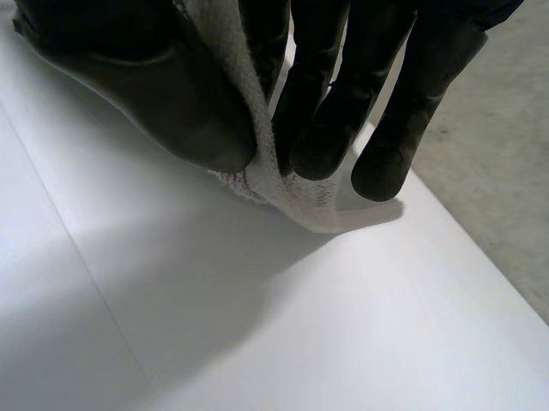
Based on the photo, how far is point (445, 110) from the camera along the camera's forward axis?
0.537 m

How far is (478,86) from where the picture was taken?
1.655 feet

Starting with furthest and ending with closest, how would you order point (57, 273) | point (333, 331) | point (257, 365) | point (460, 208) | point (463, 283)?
point (460, 208), point (463, 283), point (333, 331), point (257, 365), point (57, 273)

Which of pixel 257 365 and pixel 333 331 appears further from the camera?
pixel 333 331

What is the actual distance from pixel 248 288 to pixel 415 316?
176mm

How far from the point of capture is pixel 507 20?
0.471m

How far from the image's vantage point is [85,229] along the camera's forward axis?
0.558 feet

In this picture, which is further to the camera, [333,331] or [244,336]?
[333,331]

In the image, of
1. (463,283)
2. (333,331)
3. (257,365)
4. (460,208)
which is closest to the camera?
(257,365)

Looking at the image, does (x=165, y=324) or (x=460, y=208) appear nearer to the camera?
(x=165, y=324)

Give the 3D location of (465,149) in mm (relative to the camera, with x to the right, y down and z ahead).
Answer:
(306, -84, 531)

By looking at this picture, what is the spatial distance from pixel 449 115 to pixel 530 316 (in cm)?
32.2

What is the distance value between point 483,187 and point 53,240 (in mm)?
572

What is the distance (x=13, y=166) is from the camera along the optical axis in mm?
167

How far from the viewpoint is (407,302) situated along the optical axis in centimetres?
30.7

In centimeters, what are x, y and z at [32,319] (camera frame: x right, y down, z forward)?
(-9.7, 4.7, 13.5)

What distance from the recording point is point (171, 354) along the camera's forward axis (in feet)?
0.517

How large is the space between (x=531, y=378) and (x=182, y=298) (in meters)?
0.395

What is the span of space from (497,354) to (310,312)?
9.88 inches

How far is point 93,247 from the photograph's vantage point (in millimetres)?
167

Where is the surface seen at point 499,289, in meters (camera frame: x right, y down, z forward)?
(0.325, 0.124, 0.477)

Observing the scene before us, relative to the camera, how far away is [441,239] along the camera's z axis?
465 millimetres

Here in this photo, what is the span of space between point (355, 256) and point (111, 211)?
0.676 ft
